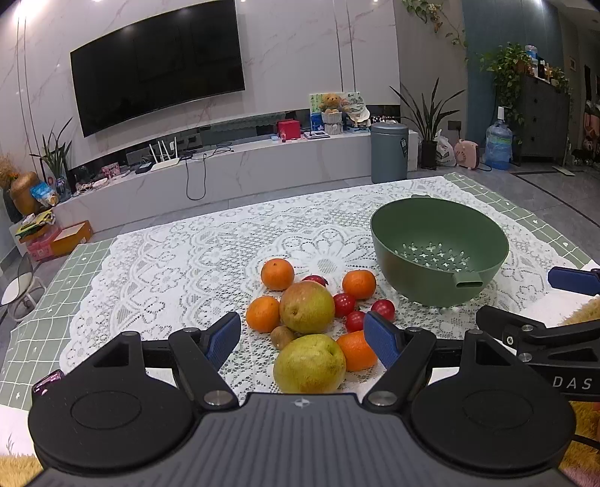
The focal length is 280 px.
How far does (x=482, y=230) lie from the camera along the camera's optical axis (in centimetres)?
36.4

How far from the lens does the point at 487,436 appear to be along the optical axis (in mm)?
39

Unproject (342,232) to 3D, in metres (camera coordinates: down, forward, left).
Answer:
(-0.032, 0.514, -0.076)

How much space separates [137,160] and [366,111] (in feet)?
5.674

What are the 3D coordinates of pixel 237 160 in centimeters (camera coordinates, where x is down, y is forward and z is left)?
(-56.8, 168.1, 40.5)

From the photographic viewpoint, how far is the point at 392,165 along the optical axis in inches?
66.07

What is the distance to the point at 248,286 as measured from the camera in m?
0.407

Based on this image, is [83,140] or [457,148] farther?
[457,148]

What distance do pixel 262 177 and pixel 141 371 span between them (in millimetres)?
1802

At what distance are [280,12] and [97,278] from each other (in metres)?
1.945

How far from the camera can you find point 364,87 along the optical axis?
182.6 centimetres

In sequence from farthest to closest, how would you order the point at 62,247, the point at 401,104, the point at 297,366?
the point at 401,104, the point at 62,247, the point at 297,366

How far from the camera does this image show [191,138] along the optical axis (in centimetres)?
175.5

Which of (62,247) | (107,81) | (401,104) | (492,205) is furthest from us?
(401,104)

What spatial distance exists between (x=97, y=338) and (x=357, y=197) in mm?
597

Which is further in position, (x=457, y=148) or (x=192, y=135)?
(x=457, y=148)

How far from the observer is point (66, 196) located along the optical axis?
1552 mm

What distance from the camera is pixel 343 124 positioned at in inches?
75.06

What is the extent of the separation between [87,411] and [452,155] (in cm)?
251.3

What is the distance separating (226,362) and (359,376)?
0.148 metres

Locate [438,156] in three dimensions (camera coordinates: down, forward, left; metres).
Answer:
(-0.764, 2.013, -1.121)

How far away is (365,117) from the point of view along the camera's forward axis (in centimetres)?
185.3

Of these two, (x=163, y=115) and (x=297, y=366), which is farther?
(x=163, y=115)
